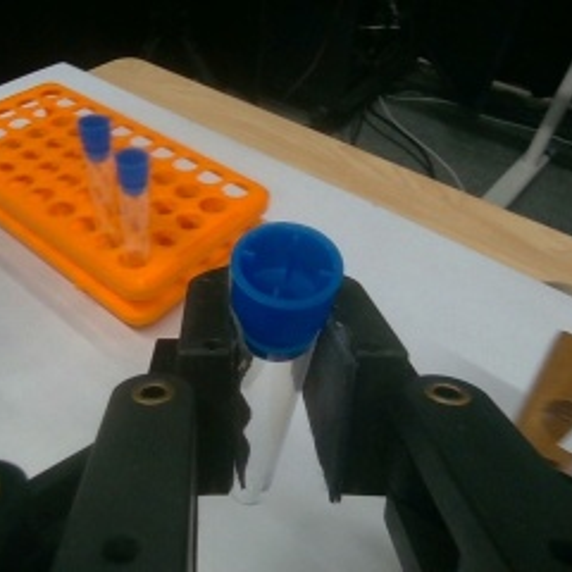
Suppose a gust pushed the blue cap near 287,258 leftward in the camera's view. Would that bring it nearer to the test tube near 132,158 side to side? yes
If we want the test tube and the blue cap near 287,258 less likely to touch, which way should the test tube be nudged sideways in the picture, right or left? left
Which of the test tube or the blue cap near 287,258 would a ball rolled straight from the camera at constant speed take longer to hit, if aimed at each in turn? the test tube
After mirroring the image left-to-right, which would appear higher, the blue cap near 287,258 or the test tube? the test tube
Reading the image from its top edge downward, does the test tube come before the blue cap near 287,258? yes
